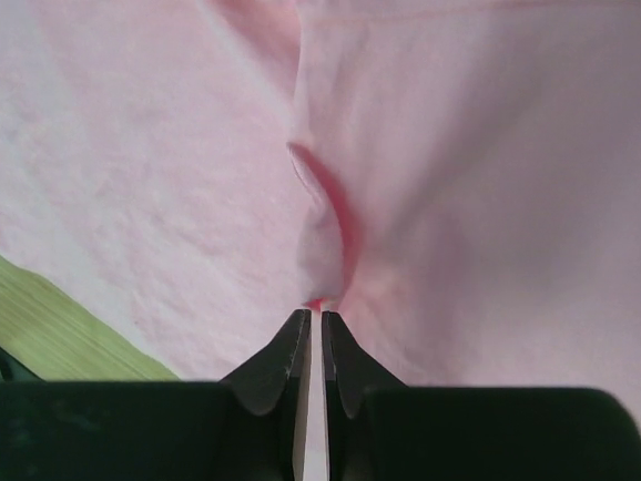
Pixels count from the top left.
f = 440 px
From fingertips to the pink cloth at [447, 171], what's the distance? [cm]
Roughly 6.9 centimeters.
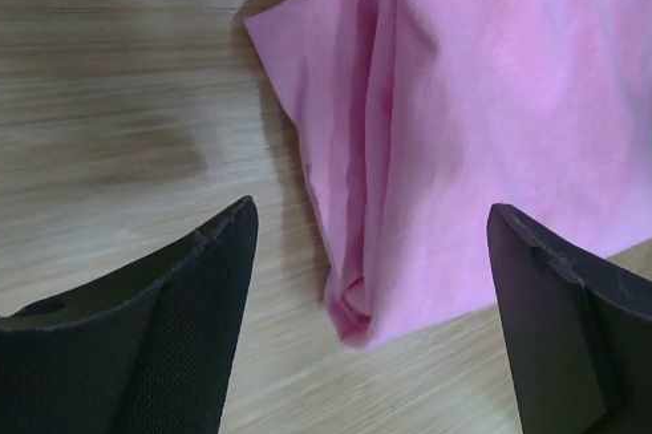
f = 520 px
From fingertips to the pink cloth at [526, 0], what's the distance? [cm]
Roughly 8.3 centimeters.
